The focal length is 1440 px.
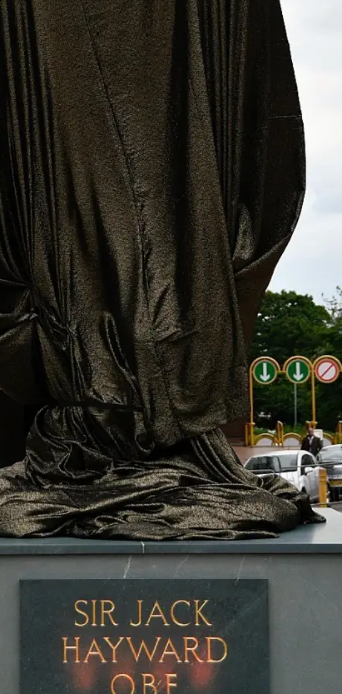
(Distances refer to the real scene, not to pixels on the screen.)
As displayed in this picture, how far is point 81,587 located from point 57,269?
1.59 metres

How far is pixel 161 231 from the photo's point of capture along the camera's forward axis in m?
6.99

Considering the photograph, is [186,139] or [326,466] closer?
[186,139]

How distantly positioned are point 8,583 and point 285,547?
3.96ft

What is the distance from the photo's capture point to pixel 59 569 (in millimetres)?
6281

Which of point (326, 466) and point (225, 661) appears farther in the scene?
point (326, 466)

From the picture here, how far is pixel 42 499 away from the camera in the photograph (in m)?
6.60

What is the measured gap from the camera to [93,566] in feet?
20.6

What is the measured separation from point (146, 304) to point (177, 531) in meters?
1.15

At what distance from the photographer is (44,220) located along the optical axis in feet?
22.9

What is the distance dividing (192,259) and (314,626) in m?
1.83

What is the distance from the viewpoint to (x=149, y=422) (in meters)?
6.81

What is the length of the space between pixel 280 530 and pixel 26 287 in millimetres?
1689

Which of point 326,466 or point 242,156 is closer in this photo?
point 242,156

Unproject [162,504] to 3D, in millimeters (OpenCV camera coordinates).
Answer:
(-38, 709, 6534)

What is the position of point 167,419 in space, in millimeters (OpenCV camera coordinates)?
(-16, 342, 6821)

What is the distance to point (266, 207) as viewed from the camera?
7.36 metres

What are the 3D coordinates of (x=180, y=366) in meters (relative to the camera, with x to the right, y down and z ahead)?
(0.04, 0.09, 6.92)

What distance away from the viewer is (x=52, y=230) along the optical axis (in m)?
6.97

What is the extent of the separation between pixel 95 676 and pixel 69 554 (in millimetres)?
537

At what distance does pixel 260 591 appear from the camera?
6.28 m
